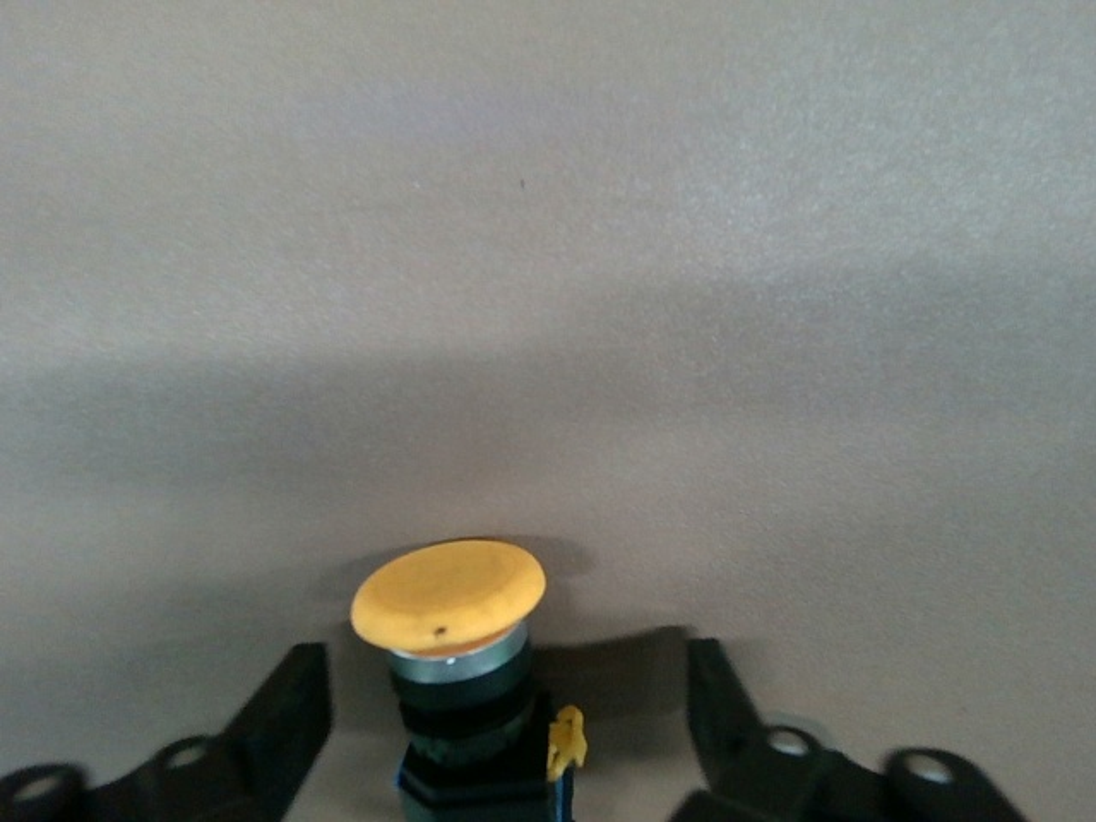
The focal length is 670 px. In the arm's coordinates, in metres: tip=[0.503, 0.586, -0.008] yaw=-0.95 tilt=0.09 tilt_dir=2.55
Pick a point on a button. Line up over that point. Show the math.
Button: at (449, 603)
Where the gripper would land: (508, 654)
Gap right in the image ≈ -0.007 m
Gap up in the image ≈ 0.026 m
Image right, in the arm's axes = (cos(yaw), sin(yaw)) = (cos(-0.95), sin(-0.95)) = (0.582, -0.813)
Image up, in the arm's axes = (-sin(yaw), cos(yaw)) = (0.813, 0.582)
Move = gap right * image right + gap up * image up = -0.007 * (0.582, -0.813) + 0.026 * (0.813, 0.582) = (0.017, 0.021) m
New position = tip + move = (0.503, 0.586) + (0.017, 0.021) = (0.520, 0.607) m
Distance to move = sqrt(0.017^2 + 0.021^2) = 0.027 m
Lined up before moving (within 0.02 m)? 0.027 >= 0.02, so no
